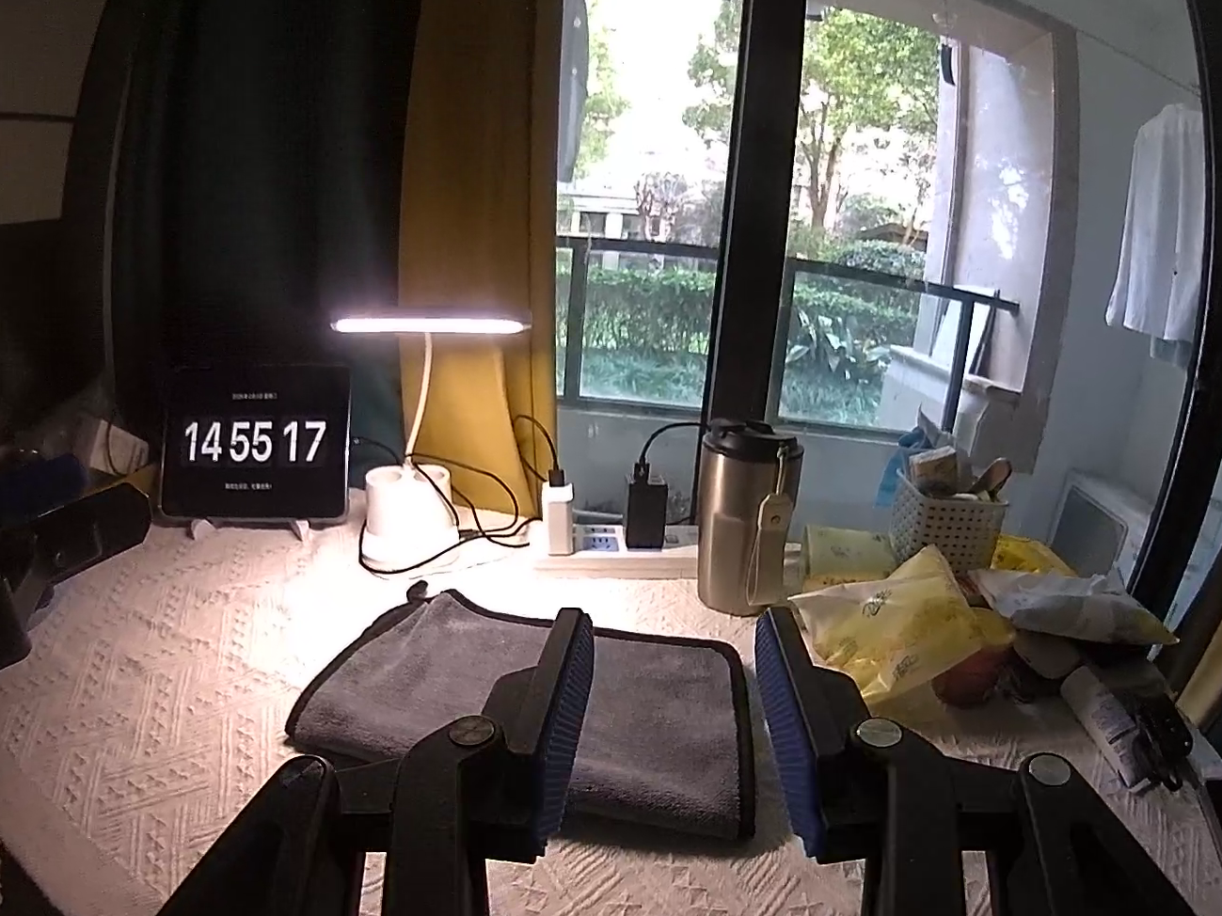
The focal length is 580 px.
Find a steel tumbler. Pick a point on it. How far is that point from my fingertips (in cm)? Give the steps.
Where the fingertips would meet: at (676, 630), depth ≈ 12.9 cm
Steel tumbler: at (745, 514), depth ≈ 47.8 cm
Ahead = object depth - fingertip depth = 47.8 - 12.9 = 34.9 cm
Right of the fingertips ≈ 6.0 cm
Down from the fingertips ≈ 0.0 cm
Straight-line distance = √(ahead² + right² + down²) = √(34.9² + 6.0² + 0.0²) = 35.4 cm
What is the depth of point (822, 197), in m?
2.142
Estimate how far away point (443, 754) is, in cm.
7.2
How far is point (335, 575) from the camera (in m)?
0.480
